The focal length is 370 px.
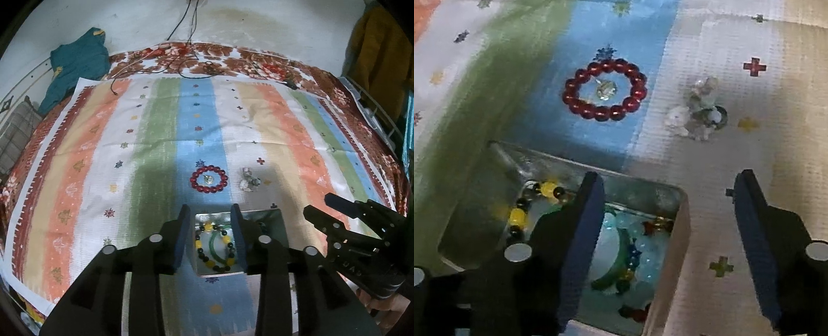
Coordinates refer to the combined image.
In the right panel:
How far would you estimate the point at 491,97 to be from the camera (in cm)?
34.5

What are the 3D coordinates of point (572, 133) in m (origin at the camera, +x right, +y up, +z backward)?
(-0.041, 0.029, -0.315)

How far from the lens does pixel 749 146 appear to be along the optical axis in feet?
0.892

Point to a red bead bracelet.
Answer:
[605,89]

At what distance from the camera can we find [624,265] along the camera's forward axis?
0.252 metres

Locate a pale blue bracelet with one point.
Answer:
(649, 266)

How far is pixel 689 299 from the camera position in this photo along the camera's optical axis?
0.770 feet

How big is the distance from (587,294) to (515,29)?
0.287m

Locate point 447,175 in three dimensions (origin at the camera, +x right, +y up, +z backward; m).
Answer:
(-0.159, -0.013, -0.317)

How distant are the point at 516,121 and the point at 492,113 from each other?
29mm

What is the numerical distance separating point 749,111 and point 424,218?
0.978 feet

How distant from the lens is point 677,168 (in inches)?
11.08

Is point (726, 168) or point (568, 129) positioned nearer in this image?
point (726, 168)

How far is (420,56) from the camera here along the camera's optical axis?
0.402 m

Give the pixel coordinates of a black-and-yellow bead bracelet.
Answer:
(532,201)

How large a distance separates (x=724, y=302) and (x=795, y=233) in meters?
0.162

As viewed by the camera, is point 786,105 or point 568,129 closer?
point 786,105

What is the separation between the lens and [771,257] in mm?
81

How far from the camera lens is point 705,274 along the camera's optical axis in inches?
9.47

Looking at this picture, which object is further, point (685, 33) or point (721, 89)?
point (685, 33)
